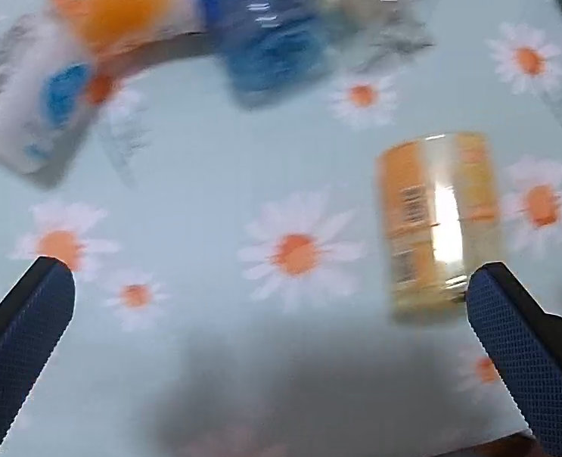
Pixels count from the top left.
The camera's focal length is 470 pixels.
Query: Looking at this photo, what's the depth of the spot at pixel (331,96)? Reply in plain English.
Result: The distance between the lens and the spot at pixel (331,96) is 26.6 centimetres.
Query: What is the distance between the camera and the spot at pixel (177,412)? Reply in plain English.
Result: The z-distance from the camera to the spot at pixel (177,412) is 23.0 centimetres.
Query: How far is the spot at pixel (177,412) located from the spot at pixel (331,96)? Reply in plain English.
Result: The segment joining the spot at pixel (177,412) and the spot at pixel (331,96) has a length of 19.9 centimetres.
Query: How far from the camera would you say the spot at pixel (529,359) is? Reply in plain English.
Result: From the viewpoint of this photo, the spot at pixel (529,359) is 8.6 centimetres away.
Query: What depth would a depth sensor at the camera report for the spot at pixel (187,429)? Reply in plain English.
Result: The camera depth at the spot at pixel (187,429) is 22.9 centimetres.
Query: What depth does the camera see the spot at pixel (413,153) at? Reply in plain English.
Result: The spot at pixel (413,153) lies at roughly 21.4 centimetres from the camera.
